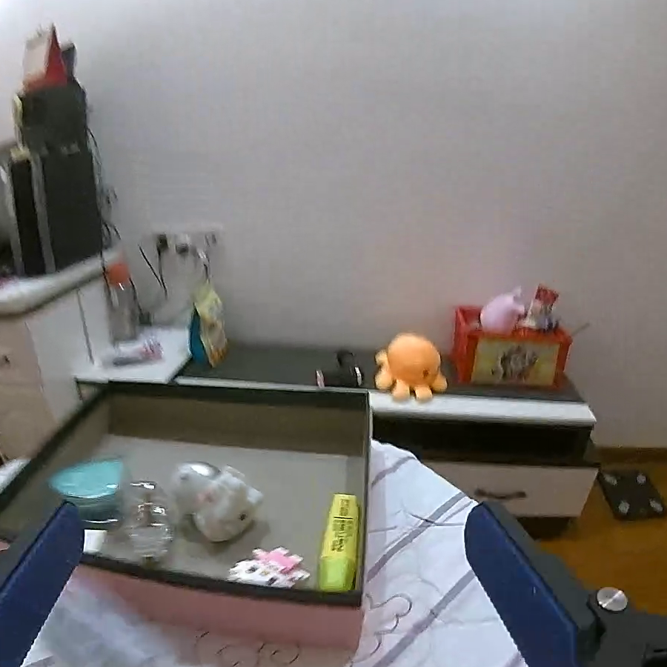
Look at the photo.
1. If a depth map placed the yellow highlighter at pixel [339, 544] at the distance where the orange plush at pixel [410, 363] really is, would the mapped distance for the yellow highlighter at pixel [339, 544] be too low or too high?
too high
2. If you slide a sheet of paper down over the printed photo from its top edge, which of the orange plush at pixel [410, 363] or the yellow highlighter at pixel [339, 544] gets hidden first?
the orange plush
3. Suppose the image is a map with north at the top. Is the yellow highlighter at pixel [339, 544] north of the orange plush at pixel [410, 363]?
no
